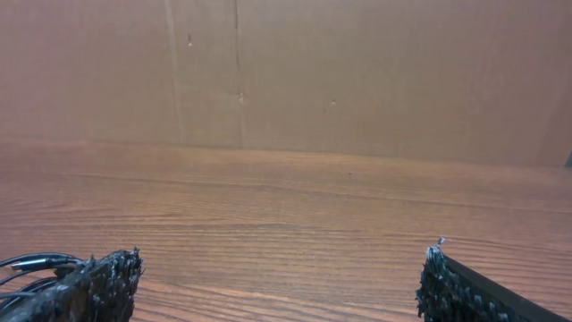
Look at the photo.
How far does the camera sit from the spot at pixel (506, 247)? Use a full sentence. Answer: The depth of the spot at pixel (506, 247) is 366 millimeters.
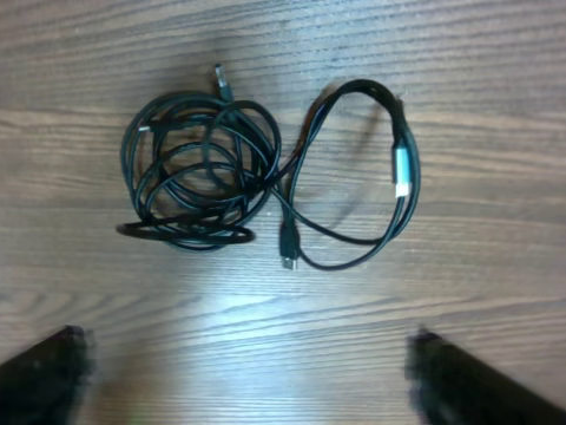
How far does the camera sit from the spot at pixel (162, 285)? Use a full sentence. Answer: The depth of the spot at pixel (162, 285) is 334 millimeters.
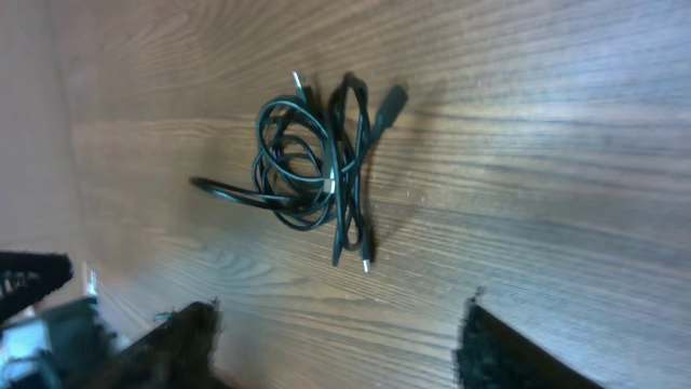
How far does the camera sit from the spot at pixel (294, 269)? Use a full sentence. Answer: The depth of the spot at pixel (294, 269) is 364 millimeters.
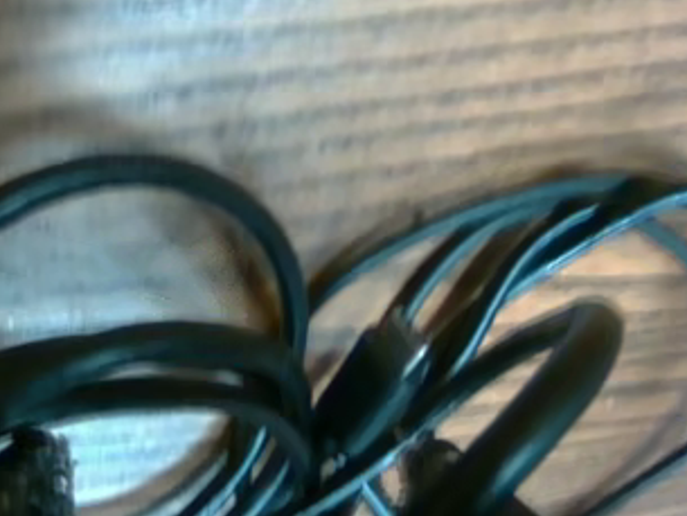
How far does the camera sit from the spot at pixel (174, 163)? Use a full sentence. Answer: The depth of the spot at pixel (174, 163) is 120 millimeters.
